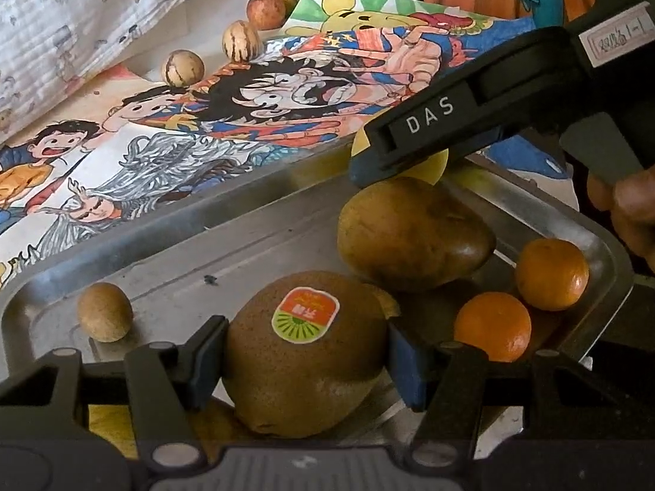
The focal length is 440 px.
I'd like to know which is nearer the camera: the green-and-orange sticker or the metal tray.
The green-and-orange sticker.
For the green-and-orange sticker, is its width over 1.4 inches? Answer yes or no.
No.
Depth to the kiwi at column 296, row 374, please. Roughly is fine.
5 inches.
